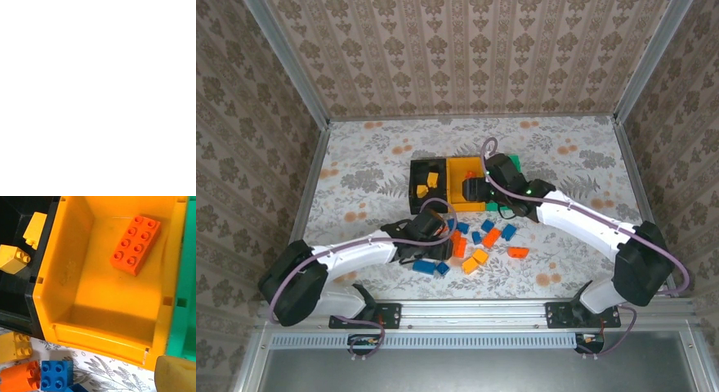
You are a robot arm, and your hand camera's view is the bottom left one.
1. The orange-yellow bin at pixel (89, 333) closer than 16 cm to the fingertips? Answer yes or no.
yes
